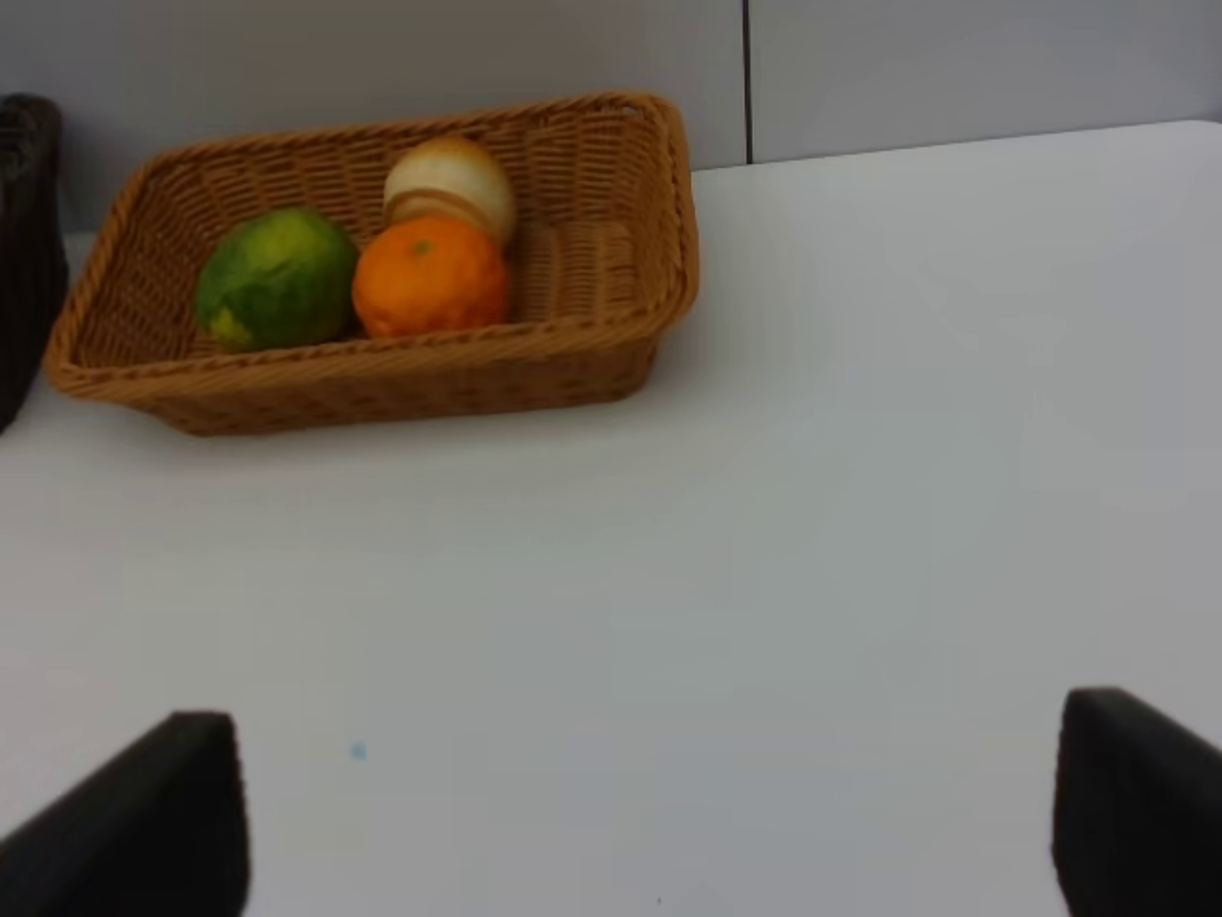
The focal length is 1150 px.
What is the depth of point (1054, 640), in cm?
43.4
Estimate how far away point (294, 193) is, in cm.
64.1
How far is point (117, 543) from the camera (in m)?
0.520
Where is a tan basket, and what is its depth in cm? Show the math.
Position in the image: (384, 373)
Edges: (66, 307), (698, 237)
Apparent size = √((698 - 66)² + (307 - 237)²) = 636 px
True size ≈ 29.7 cm
Distance = focal length × true size / apparent size = 1150 × 29.7 / 636 = 53.7 cm
